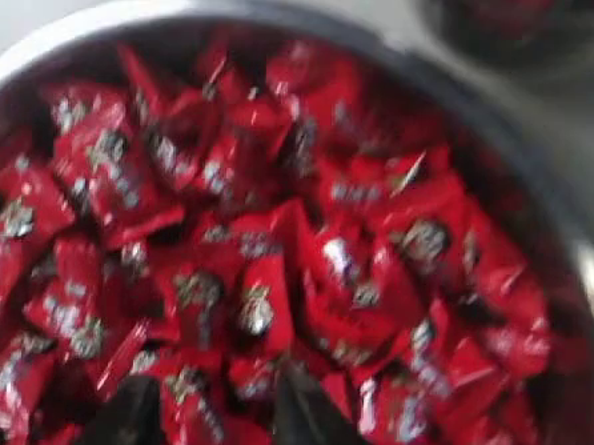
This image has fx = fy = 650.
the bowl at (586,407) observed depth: 16.6cm
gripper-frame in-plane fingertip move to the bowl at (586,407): Right by 9.2cm, down by 2.4cm
